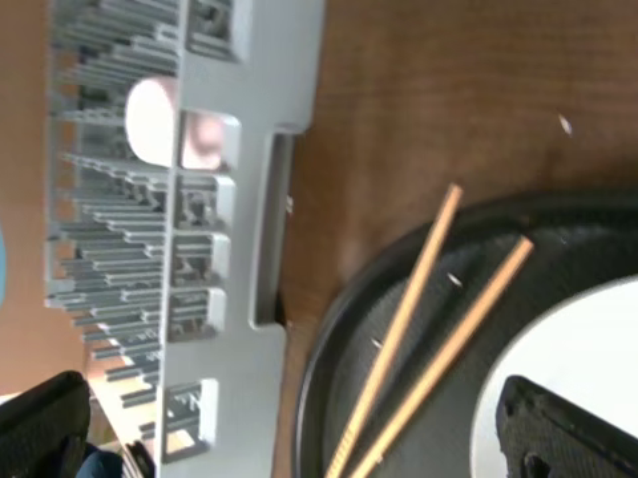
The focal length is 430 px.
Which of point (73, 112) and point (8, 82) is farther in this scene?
point (8, 82)

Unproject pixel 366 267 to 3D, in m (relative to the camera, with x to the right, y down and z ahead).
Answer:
(0.027, 0.017, 0.253)

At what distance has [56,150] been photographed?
62.3cm

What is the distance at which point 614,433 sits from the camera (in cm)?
7.0

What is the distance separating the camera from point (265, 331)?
33.4cm

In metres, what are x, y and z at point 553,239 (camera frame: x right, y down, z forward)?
(0.102, 0.000, 0.194)

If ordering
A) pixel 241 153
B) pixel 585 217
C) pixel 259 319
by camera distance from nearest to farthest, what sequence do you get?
pixel 585 217 → pixel 241 153 → pixel 259 319

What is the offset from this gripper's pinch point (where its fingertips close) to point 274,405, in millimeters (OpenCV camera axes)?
(-31, 104, 263)

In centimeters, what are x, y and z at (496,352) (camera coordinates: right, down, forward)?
(8.6, 5.6, 21.6)

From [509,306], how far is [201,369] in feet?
0.689

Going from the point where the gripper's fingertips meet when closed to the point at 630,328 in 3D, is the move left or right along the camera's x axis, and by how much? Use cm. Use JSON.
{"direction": "right", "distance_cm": 12.4}

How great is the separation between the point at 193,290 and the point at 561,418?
0.828 ft

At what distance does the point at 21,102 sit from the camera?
72.6cm

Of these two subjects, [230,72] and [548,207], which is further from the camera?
[230,72]

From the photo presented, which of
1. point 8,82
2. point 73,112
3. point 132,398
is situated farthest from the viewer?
point 8,82

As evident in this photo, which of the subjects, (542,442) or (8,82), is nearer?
(542,442)

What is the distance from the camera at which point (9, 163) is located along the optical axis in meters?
0.737

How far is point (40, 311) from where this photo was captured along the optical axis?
82.6 cm

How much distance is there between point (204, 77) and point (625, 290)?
0.785ft

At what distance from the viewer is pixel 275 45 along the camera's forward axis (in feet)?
0.940

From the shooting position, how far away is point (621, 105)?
0.179 m

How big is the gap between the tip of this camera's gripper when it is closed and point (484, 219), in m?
0.142

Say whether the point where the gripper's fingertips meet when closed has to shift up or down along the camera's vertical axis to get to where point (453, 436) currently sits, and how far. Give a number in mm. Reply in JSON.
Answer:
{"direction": "down", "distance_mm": 71}

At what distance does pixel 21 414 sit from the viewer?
70mm

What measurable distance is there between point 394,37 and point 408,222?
0.370ft

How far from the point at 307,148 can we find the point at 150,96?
116mm

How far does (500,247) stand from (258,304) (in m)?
0.188
